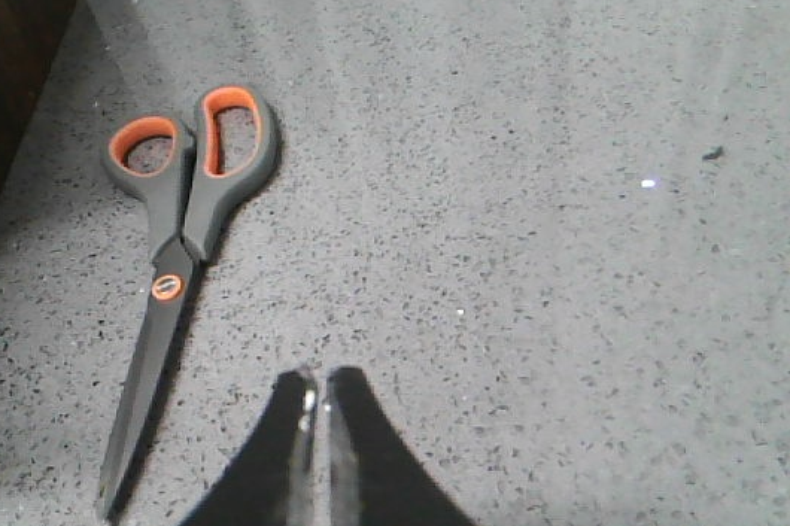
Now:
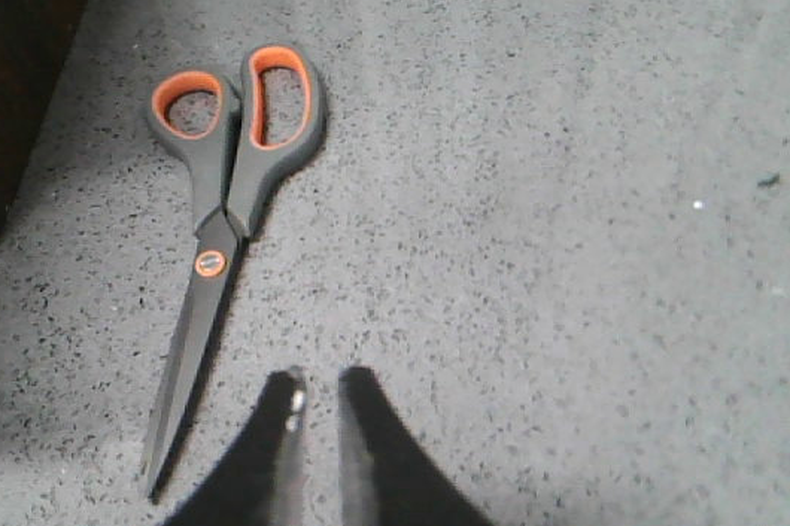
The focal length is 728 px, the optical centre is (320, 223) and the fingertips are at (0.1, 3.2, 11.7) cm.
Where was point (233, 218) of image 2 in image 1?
[189, 243]
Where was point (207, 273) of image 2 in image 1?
[164, 296]
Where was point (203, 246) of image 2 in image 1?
[160, 272]
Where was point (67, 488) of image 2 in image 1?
[25, 521]
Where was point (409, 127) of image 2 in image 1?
[360, 146]
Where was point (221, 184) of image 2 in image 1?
[176, 214]
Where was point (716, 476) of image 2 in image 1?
[691, 432]
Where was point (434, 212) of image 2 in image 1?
[388, 218]
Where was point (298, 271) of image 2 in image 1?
[257, 288]
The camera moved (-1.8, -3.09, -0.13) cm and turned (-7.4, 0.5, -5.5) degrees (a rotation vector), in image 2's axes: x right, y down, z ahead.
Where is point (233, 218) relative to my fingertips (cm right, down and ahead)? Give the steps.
Same point in image 1: (189, 243)
Lens distortion: small
With the camera's turn undone = (189, 243) rotated by (7.4, -0.5, 5.5) degrees = (185, 136)
Disparity in y = 136 - 218 = -82 px
Pixels from centre = 136 - 223 = -87 px
Depth = (focal length · move down - pixels from centre · move ahead) / disparity = (728 · (-3.09) - (-87) · (-0.13)) / (-82) = (-2249.52 - 11.31) / (-82) = -2260.83 / (-82) = 27.6 cm
Right of the camera = (x - centre x) · depth / focal length = (233 - 320) · 27.6 / 728 = -3.3 cm
Down from the camera = (y - centre y) · depth / focal length = (218 - 223) · 27.6 / 728 = -0.2 cm
Offset = (right, down, depth) - fingertips = (-3.3, -0.2, 27.6) - (0.1, 3.2, 11.7) = (-3.4, -3.4, 15.9) cm
Between the fingers? no
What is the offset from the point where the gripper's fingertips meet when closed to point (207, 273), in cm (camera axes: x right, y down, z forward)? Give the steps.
Same point in image 1: (164, 296)
Lens distortion: small
With the camera's turn undone = (164, 296) rotated by (7.4, -0.5, 5.5) degrees = (156, 186)
Disparity in y = 186 - 273 = -87 px
Pixels from centre = 186 - 223 = -37 px
Depth = (focal length · move down - pixels from centre · move ahead) / disparity = (728 · (-3.09) - (-37) · (-0.13)) / (-87) = (-2249.52 - 4.81) / (-87) = -2254.33 / (-87) = 25.9 cm
Right of the camera = (x - centre x) · depth / focal length = (207 - 320) · 25.9 / 728 = -4.0 cm
Down from the camera = (y - centre y) · depth / focal length = (273 - 223) · 25.9 / 728 = 1.8 cm
Offset = (right, down, depth) - fingertips = (-4.0, 1.8, 25.9) - (0.1, 3.2, 11.7) = (-4.1, -1.4, 14.2) cm
Between the fingers? no
